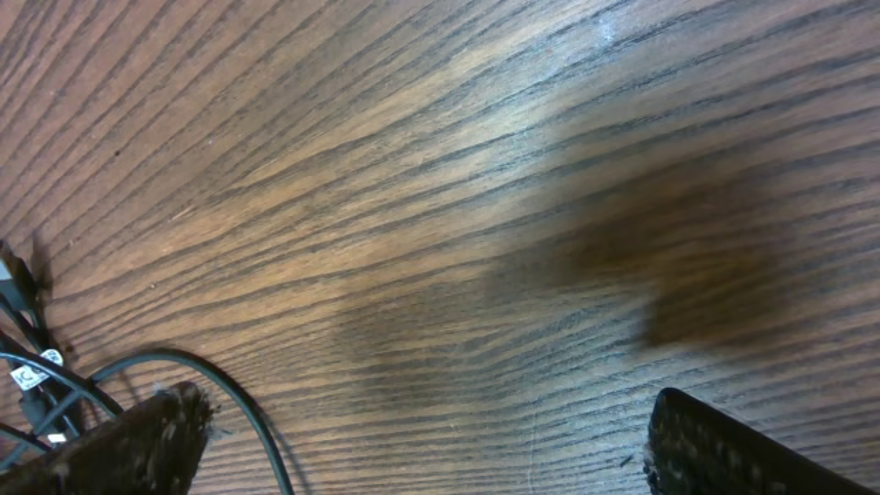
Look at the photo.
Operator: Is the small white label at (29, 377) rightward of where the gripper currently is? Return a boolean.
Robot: False
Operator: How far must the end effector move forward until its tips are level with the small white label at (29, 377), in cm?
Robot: 8.9
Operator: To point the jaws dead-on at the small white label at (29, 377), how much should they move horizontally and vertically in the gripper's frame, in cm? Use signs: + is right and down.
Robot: (-19.0, 7.1)
